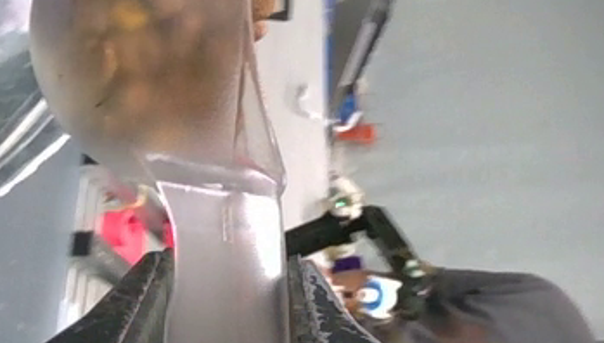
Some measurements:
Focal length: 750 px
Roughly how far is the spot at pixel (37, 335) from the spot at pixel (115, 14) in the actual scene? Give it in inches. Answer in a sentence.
Taking depth into account, the spot at pixel (37, 335) and the spot at pixel (115, 14) are 27 in apart.
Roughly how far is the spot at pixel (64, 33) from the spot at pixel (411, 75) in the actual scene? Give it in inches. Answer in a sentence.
Taking depth into account, the spot at pixel (64, 33) and the spot at pixel (411, 75) are 132 in apart.
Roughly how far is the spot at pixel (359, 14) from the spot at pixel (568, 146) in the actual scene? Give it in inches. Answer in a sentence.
Taking depth into account, the spot at pixel (359, 14) and the spot at pixel (568, 146) are 102 in apart.
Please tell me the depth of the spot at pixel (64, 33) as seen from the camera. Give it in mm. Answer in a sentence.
In this image, the depth of the spot at pixel (64, 33) is roughly 127 mm.
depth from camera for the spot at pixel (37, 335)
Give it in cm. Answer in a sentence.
The estimated depth of the spot at pixel (37, 335) from the camera is 74 cm.
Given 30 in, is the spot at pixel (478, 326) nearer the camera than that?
no
